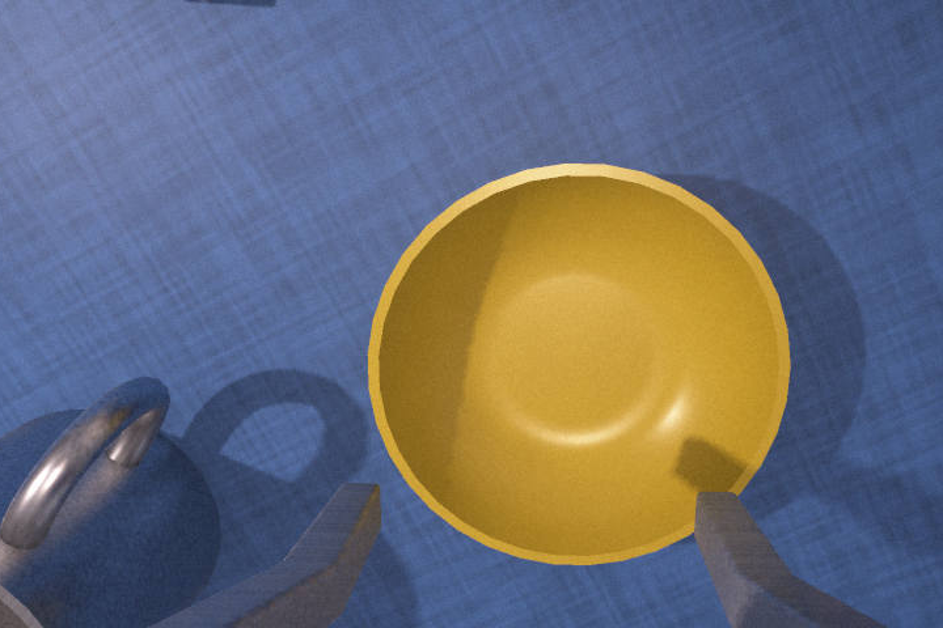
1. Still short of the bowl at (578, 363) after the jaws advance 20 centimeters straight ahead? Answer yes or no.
no
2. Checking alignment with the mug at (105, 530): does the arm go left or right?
left
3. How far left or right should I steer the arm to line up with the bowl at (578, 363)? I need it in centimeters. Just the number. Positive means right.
+1.2
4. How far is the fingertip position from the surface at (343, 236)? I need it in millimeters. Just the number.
117
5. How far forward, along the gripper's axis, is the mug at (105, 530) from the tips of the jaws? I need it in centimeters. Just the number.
4.6
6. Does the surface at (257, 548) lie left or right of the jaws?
left
